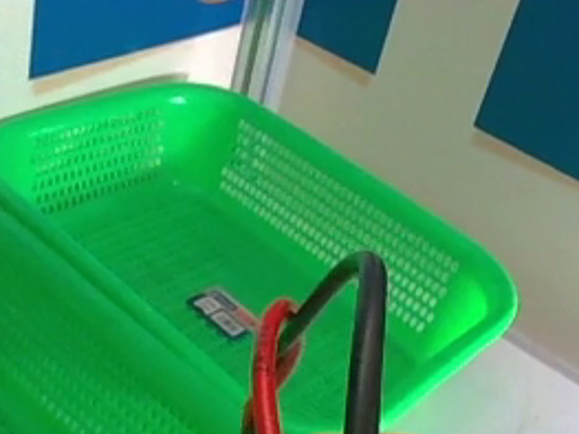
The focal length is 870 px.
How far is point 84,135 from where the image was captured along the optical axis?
710mm

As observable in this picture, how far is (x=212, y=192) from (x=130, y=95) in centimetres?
11.9

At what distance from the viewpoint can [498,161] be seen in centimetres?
77.5

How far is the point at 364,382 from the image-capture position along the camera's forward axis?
8.7 centimetres

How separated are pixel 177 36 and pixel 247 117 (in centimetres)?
10.0

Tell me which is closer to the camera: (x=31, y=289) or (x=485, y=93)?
(x=31, y=289)

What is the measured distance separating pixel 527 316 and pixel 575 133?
18.8 centimetres

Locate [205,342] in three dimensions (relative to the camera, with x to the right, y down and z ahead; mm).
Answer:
(-61, 92, 653)

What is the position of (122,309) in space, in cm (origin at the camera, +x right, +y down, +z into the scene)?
(-9.9, 5.4, 52.7)

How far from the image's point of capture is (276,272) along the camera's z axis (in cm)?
73.8

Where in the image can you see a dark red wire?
(267, 373)

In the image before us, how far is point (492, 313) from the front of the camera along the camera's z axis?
2.006 ft

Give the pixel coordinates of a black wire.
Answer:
[364, 364]

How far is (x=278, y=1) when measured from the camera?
2.729ft

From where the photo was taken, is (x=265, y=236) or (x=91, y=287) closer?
(x=91, y=287)

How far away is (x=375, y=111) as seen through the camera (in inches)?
32.95

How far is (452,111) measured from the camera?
0.786m

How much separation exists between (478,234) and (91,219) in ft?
1.157

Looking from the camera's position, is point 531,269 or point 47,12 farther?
point 531,269
